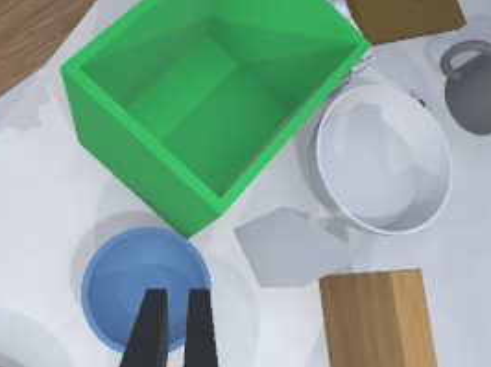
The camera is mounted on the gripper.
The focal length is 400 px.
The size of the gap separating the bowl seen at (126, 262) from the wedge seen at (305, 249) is 0.045m.
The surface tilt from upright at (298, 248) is 34 deg.
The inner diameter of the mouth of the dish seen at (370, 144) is 0.139m.
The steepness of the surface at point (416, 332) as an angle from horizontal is 0 deg.
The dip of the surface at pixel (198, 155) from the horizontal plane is 0 deg.
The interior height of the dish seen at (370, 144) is 0.035m.
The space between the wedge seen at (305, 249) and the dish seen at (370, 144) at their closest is 0.027m.
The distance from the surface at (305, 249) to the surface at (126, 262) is 0.147m.
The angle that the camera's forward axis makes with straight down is 24 deg.
